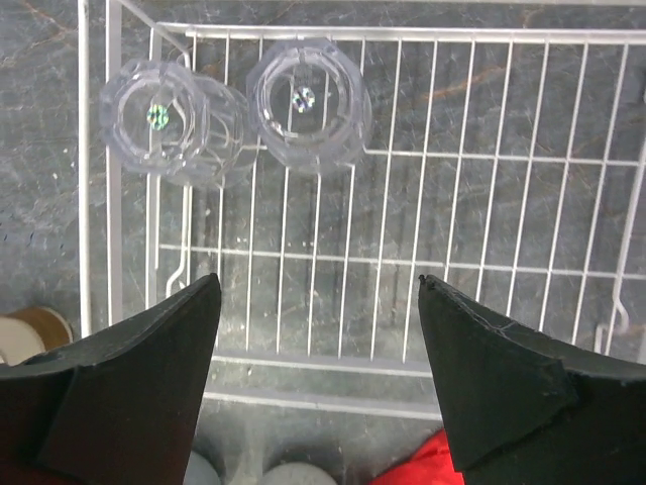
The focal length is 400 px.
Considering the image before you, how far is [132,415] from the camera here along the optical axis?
80 mm

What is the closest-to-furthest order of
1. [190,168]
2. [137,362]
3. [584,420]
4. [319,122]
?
[584,420]
[137,362]
[319,122]
[190,168]

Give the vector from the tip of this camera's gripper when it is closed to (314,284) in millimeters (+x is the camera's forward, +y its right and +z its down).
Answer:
(217, -6, 21)

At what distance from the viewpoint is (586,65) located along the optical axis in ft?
1.062

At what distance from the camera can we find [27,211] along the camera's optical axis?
1.243ft

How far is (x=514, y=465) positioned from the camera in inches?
3.14

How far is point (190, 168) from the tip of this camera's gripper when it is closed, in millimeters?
134

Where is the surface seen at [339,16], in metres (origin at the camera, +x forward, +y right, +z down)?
(0.333, 0.014, -0.193)

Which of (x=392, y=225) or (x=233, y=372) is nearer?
(x=392, y=225)

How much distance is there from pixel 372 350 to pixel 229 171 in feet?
0.684

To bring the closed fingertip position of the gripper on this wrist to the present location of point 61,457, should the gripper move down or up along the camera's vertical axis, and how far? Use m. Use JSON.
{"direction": "down", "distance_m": 0.017}

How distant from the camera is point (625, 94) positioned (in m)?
0.324

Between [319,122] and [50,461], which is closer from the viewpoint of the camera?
[50,461]

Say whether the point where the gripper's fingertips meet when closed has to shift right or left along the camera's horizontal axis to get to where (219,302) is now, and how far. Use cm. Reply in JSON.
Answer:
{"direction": "left", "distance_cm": 3.8}

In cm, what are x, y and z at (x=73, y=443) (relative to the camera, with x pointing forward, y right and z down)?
(6.3, -4.1, 3.2)

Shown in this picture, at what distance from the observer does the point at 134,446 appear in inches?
3.19

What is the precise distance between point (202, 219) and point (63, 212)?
0.456ft

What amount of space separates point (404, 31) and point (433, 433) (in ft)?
1.186

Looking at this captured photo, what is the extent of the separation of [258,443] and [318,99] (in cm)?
33.7

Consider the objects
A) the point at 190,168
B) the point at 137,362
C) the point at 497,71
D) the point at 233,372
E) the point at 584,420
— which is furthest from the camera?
the point at 233,372

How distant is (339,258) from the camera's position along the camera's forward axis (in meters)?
0.362

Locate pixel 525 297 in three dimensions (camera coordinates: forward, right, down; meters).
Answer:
(0.353, 0.183, 0.048)

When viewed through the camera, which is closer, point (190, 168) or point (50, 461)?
point (50, 461)

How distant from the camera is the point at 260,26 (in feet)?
1.095

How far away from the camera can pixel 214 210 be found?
364 mm

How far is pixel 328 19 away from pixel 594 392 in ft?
1.157

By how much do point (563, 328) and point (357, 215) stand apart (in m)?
0.213
